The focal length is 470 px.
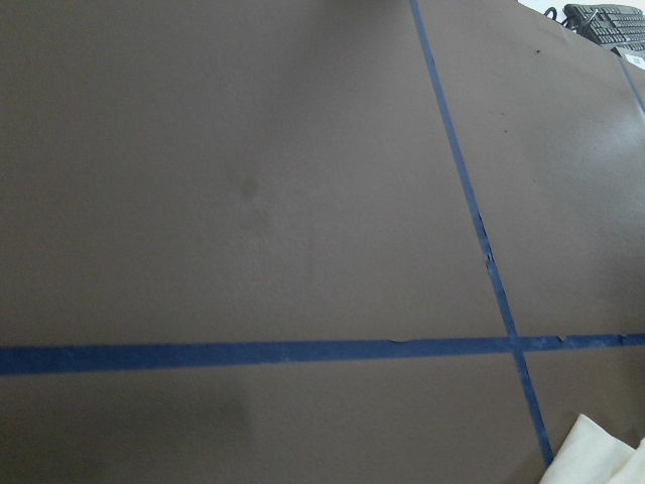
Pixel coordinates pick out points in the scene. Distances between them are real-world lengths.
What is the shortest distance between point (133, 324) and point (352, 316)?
109 mm

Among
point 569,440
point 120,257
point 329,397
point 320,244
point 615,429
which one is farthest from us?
point 615,429

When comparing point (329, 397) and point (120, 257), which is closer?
point (120, 257)

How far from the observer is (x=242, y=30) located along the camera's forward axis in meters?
0.299

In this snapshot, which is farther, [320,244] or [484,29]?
[484,29]

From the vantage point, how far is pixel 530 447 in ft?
0.901

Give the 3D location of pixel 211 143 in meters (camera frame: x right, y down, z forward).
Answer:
(-0.060, -0.054, 0.251)

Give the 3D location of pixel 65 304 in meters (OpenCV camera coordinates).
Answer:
(-0.102, 0.023, 0.185)

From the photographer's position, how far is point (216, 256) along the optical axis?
0.225 metres

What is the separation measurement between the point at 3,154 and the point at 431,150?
265 mm

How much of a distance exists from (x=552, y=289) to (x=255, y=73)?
26.3 cm

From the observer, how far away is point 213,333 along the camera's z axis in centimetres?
20.9

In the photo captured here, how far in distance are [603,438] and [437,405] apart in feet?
0.402

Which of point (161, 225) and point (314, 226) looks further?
point (314, 226)

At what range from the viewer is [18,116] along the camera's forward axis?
0.206 m

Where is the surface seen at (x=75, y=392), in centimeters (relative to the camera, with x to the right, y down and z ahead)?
(-9.2, 5.5, 17.4)

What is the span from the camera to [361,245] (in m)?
0.274

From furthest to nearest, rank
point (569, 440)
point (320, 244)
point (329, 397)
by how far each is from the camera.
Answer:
point (569, 440)
point (320, 244)
point (329, 397)

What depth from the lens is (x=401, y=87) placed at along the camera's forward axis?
0.362 meters

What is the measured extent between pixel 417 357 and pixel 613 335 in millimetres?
204

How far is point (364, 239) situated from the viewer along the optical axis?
27.7 centimetres

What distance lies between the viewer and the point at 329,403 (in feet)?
0.729

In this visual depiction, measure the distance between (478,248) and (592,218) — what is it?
0.175 m
